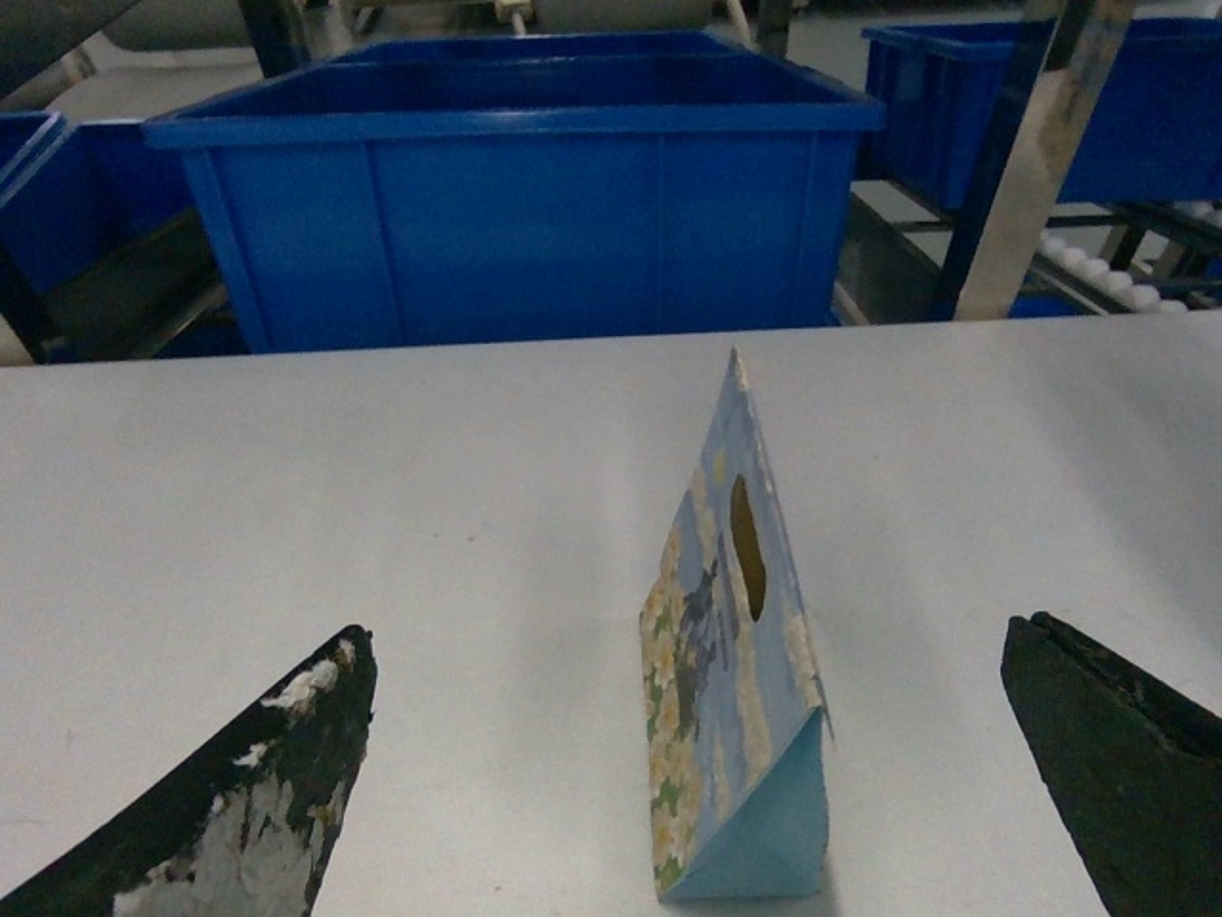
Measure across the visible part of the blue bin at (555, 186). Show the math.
Physical size ≈ 44.0 cm
Opposite edges: (195, 204), (854, 172)
Apparent size = √((854 − 195)² + (204 − 172)²) = 660 px
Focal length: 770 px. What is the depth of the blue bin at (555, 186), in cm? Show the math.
Depth = focal length × physical size ÷ apparent size = 770 × 44.0 ÷ 660 = 51.3 cm
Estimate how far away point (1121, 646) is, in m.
0.335
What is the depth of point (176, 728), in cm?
30.7
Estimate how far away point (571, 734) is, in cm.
30.2
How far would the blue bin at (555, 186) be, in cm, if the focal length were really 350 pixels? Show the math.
Depth = focal length × physical size ÷ apparent size = 350 × 44.0 ÷ 660 = 23.3 cm
